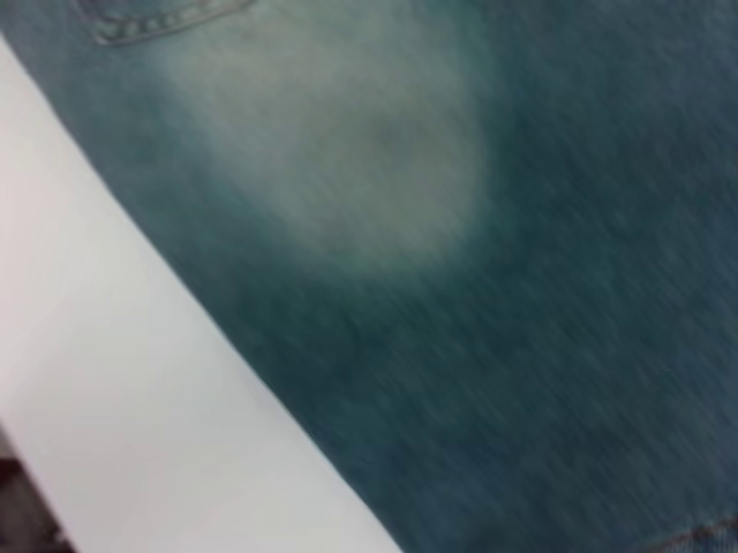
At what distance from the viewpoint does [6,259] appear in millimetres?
291
